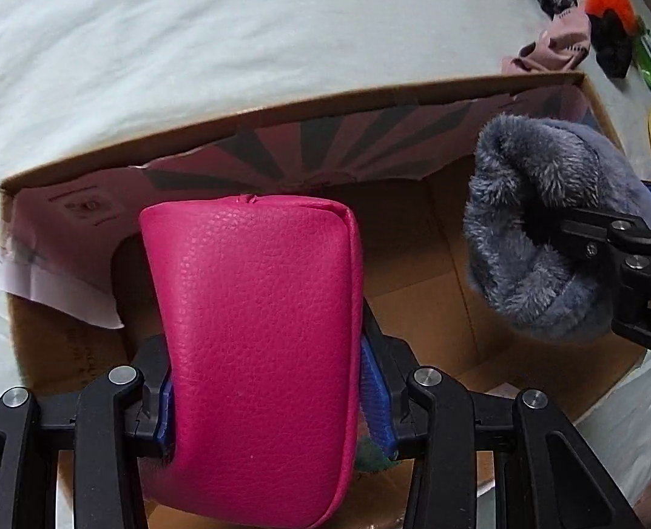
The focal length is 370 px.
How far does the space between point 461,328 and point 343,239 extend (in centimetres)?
13.3

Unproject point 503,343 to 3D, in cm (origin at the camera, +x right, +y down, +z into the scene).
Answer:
(10.8, 5.0, 20.3)

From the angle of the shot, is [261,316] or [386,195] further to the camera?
[386,195]

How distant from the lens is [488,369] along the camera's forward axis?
197 mm

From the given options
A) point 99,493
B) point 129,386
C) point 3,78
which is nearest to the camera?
point 99,493

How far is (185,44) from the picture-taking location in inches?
7.35

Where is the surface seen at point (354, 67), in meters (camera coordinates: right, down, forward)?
(0.021, -0.119, 0.204)

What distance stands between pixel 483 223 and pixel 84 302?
167 millimetres

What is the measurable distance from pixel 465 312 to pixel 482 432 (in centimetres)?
13.1

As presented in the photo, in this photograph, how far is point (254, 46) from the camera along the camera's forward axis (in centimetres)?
19.4

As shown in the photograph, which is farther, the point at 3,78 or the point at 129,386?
the point at 3,78

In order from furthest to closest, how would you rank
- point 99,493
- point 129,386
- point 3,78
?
point 3,78, point 129,386, point 99,493

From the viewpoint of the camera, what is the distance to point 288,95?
0.636 feet

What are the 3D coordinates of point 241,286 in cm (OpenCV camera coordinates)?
(-1.9, 0.5, 8.4)

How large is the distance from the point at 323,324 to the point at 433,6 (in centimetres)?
26.3

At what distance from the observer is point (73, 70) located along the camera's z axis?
0.17 meters

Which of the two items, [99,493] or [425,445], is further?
[425,445]

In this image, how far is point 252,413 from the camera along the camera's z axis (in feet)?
0.26

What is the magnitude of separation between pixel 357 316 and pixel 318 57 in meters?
0.17

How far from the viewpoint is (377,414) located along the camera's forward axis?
8.2 cm

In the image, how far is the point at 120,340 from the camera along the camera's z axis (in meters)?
0.17

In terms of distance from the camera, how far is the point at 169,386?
0.08m

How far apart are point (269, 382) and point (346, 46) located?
20.7 centimetres
